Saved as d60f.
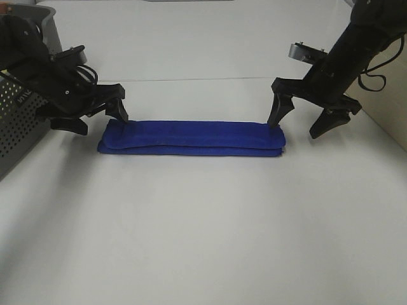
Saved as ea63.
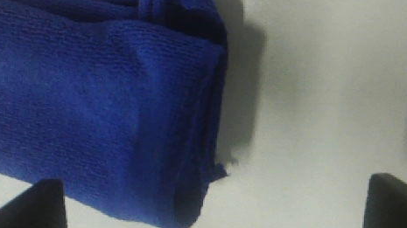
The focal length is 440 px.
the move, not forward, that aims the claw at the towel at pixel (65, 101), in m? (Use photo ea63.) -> Left 0.050 m and up 0.016 m
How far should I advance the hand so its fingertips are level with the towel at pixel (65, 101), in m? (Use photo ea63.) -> 0.040 m
